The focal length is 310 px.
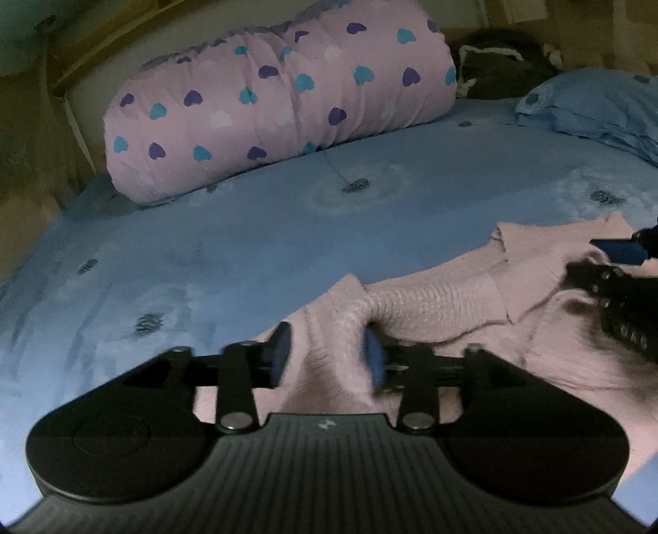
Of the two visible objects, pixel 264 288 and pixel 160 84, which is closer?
pixel 264 288

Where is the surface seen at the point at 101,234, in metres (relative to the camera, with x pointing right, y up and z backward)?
(-0.631, 0.069, -0.677)

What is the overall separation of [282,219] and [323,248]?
0.388ft

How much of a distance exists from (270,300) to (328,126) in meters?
0.45

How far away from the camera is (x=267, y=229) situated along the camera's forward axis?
436 millimetres

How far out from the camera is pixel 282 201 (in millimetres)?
505

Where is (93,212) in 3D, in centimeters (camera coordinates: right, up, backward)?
(-91.8, 18.3, -92.6)

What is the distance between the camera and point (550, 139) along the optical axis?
46.3cm

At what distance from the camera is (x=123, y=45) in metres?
0.81

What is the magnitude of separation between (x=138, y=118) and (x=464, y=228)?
2.251ft

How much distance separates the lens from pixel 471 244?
285mm

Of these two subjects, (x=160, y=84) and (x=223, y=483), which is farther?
(x=160, y=84)

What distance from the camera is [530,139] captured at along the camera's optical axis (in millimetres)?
480

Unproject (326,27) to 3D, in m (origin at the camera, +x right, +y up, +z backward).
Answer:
(-0.010, 0.515, -0.543)

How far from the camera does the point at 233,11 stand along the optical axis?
2.780ft

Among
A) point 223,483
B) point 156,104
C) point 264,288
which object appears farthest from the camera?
point 156,104

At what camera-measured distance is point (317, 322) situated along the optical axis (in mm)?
241

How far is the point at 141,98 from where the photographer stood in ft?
1.78

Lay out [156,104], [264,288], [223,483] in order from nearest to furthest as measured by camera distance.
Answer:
[223,483]
[264,288]
[156,104]

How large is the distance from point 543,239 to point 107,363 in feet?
1.56

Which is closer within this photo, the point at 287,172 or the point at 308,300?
the point at 308,300

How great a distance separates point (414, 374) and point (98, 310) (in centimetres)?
47.9

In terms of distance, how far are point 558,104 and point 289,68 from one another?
0.59m
